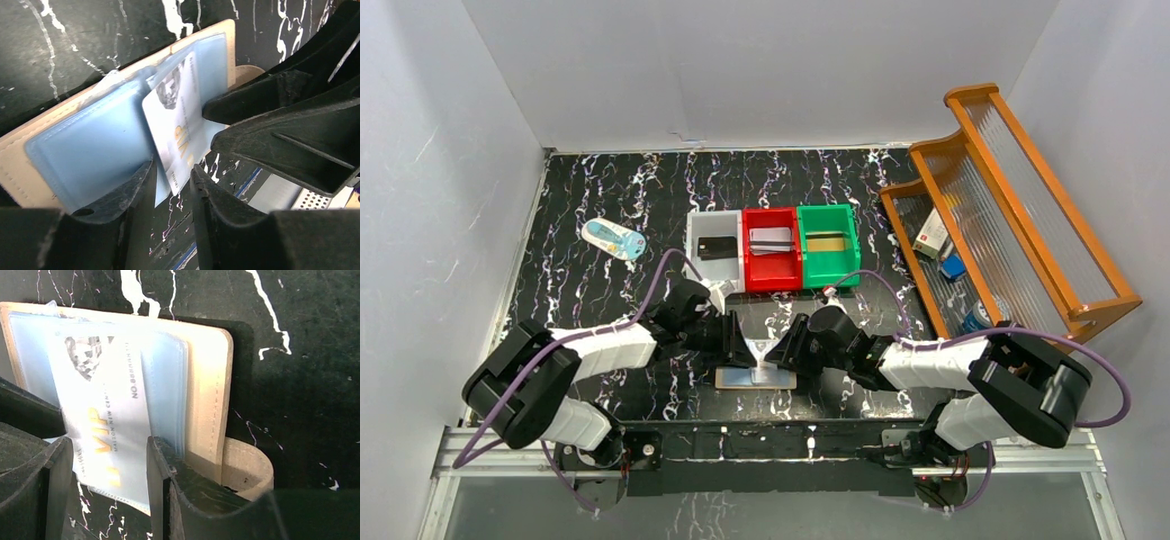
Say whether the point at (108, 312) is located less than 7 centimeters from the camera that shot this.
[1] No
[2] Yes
[1]
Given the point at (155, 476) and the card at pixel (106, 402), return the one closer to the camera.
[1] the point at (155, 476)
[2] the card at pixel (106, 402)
[1]
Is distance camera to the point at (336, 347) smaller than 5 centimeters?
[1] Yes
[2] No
[2]
